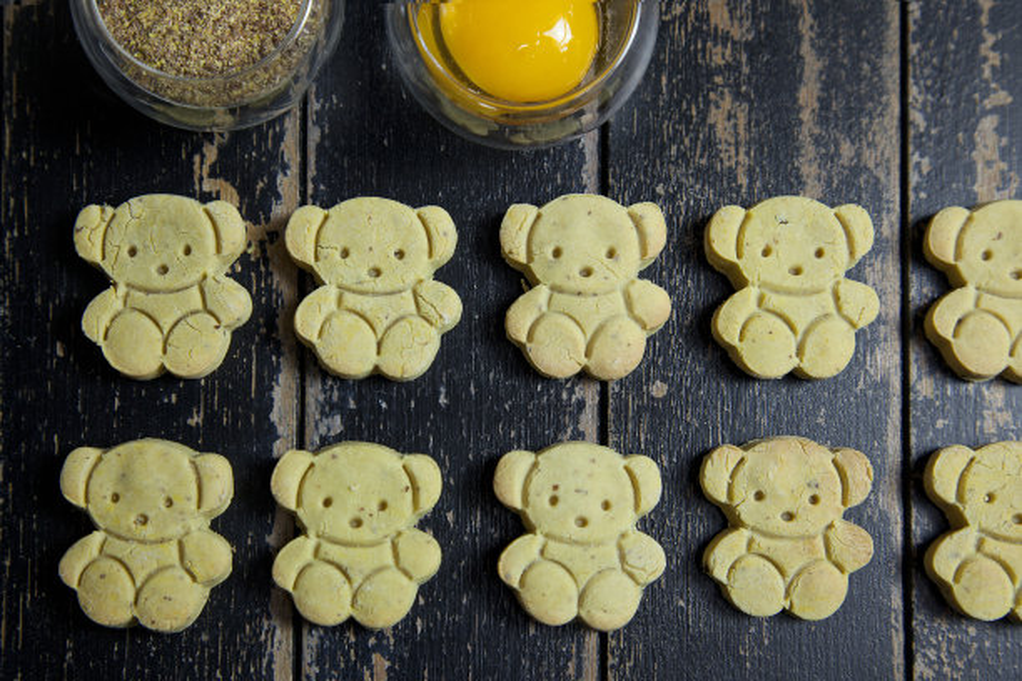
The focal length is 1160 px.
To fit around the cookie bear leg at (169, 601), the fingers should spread 2 cm.
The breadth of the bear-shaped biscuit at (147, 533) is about 5 cm.
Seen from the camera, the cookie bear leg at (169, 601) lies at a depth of 30 cm.
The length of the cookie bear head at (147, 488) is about 5 cm.
